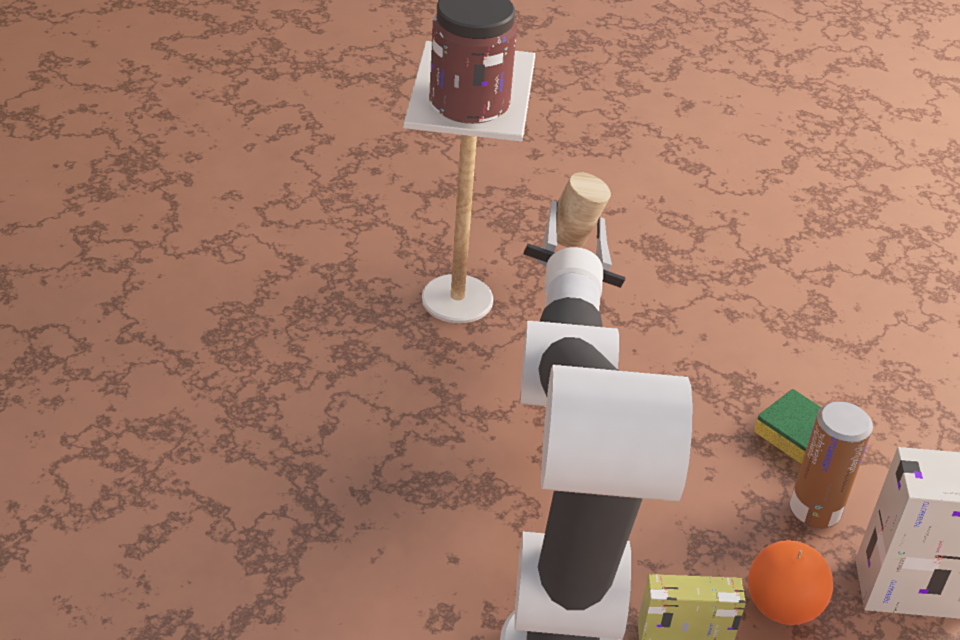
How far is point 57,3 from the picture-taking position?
2092 mm

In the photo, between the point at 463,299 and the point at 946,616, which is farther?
the point at 463,299

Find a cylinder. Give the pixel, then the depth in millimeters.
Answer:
(580, 208), 1571 millimeters

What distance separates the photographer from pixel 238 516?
54.29 inches

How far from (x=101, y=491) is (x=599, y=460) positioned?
2.197ft

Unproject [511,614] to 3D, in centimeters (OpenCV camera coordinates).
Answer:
(2.8, 26.6, 127.2)

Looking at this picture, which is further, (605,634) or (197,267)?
(197,267)

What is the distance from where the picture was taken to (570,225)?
5.210 feet

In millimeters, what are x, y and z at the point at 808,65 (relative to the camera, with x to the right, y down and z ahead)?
(488, -378, 2095)

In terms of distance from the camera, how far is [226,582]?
131.8 cm

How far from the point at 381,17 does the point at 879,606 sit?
119.3cm

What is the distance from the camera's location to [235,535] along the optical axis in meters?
1.361

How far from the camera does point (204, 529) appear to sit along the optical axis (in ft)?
4.475

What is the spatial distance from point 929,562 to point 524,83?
2.023 ft

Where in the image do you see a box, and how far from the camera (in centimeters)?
(690, 608), 125.5 centimeters

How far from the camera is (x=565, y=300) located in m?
1.435

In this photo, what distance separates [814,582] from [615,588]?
231 millimetres

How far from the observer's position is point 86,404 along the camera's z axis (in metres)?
1.479

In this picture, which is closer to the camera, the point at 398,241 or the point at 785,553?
the point at 785,553
